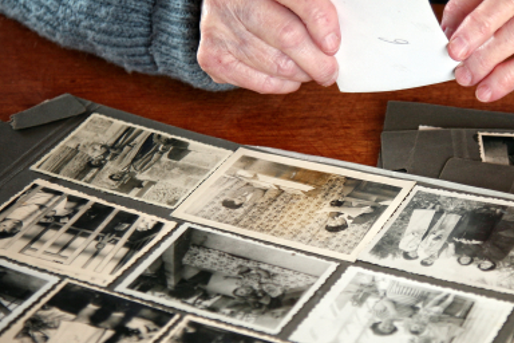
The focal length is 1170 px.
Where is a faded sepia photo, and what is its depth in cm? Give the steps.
Position in the image: (295, 202)
Edges: (193, 194), (396, 205)
Apparent size = √((396 − 193)² + (205 − 194)²) = 203 px
True size ≈ 9.2 cm
Depth = focal length × true size ÷ apparent size = 1170 × 9.2 ÷ 203 = 53.0 cm
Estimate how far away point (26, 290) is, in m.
0.48
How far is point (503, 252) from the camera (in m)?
0.50
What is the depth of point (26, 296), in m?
0.47
